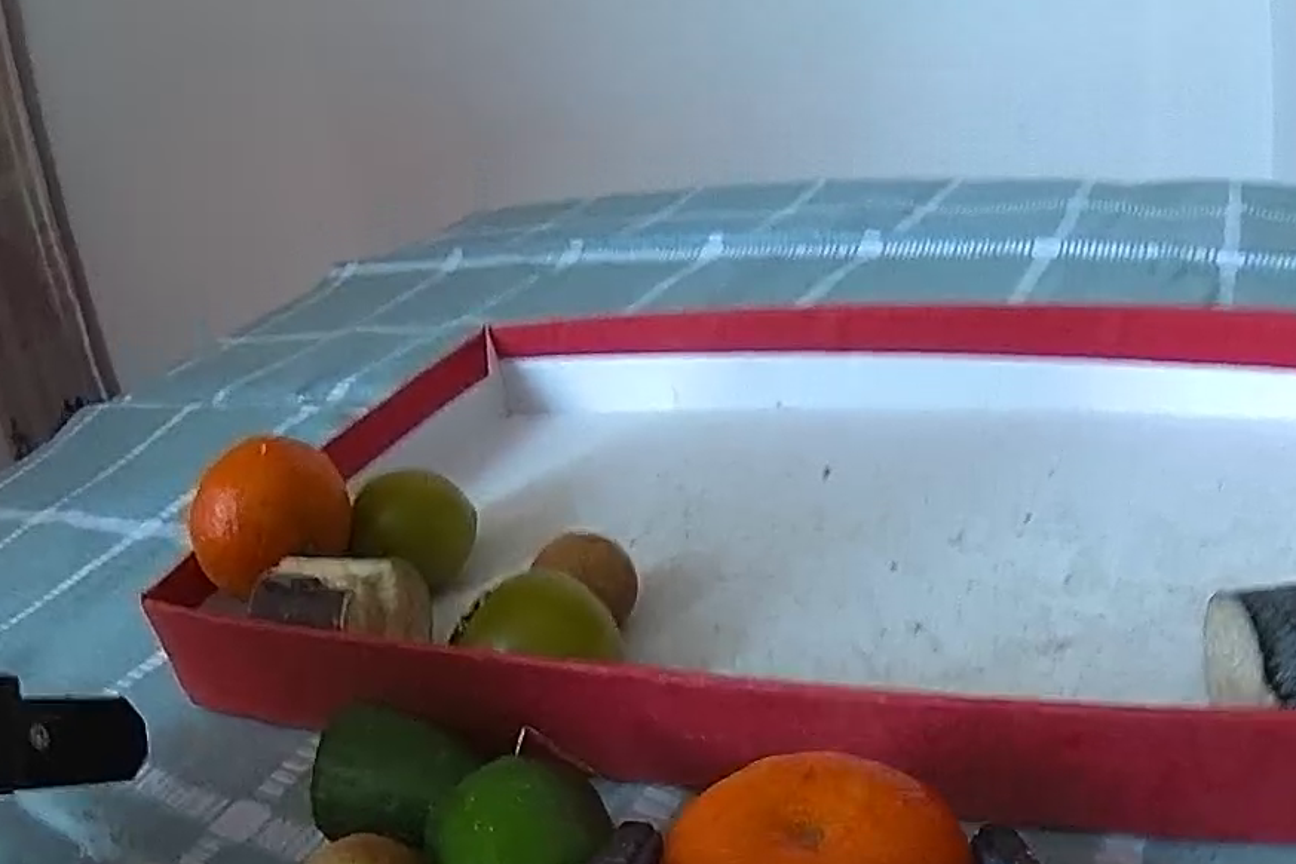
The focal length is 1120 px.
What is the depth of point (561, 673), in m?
0.20
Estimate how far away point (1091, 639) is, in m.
0.24
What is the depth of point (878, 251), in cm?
53.9
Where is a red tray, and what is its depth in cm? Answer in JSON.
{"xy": [973, 748], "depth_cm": 18.5}
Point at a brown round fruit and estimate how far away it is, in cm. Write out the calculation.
Position in the image: (590, 569)
Endpoints: (549, 541), (637, 596)
Span in the image = sqrt((637 - 549)**2 + (596 - 541)**2) = 104 px
True span ~ 2.4 cm
Distance from the camera = focal length * true span / span in the image = 1120 * 2.4 / 104 = 25.8 cm
